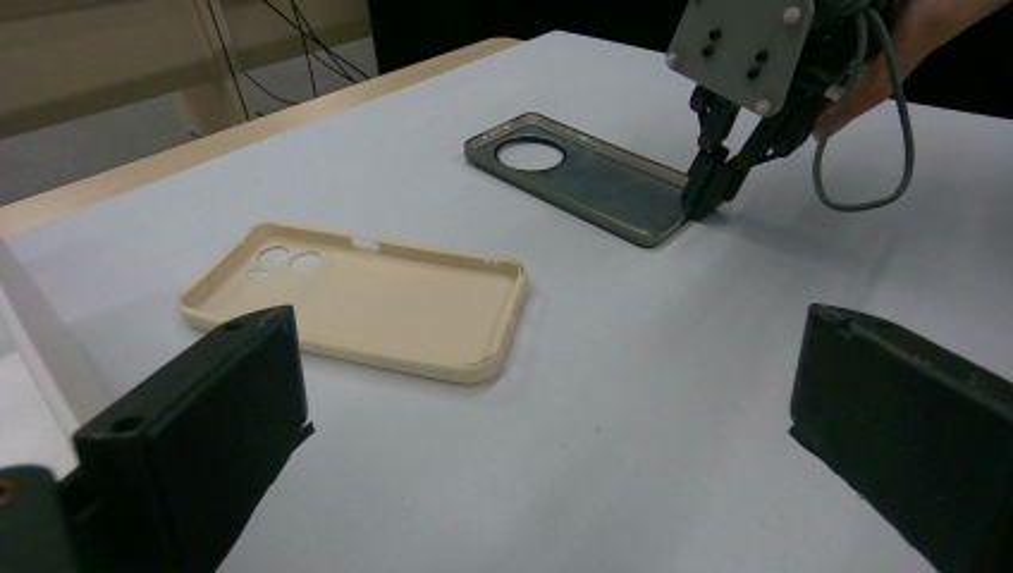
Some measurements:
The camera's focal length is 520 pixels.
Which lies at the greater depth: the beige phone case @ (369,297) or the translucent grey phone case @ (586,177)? translucent grey phone case
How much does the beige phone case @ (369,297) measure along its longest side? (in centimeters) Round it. 17
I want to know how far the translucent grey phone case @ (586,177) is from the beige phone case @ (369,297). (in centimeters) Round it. 18
